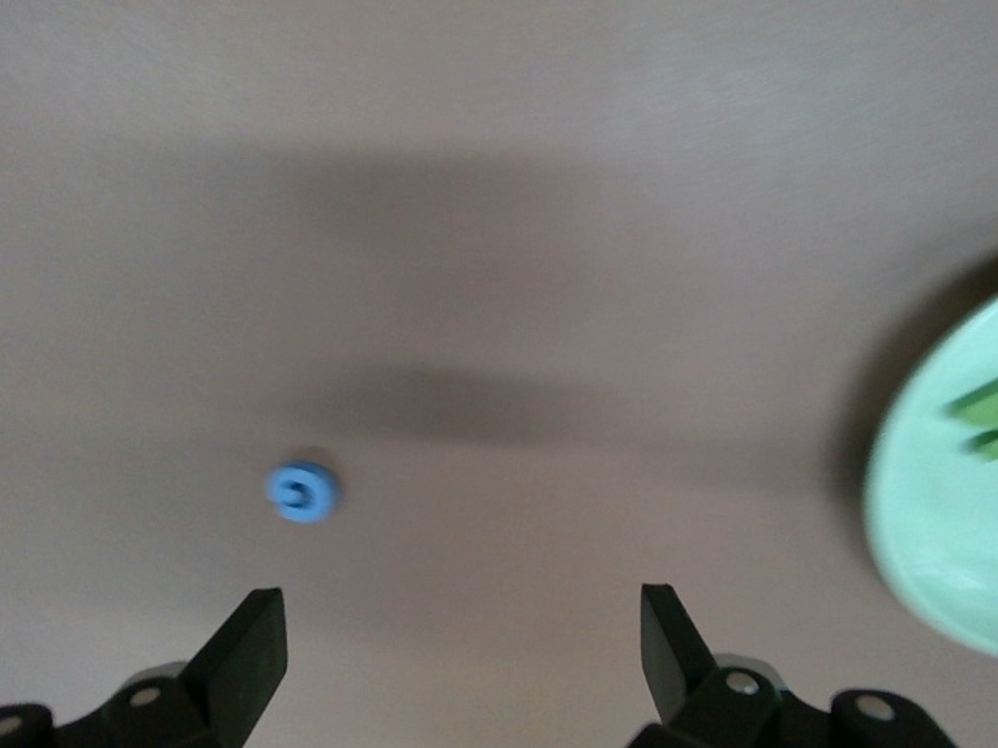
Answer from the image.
Would a 6 cm advance of the TCP along its approach vector fall short of the pale mint green plate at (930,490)?
yes
Which way should the end effector shift to line up with the pale mint green plate, left or right?
right
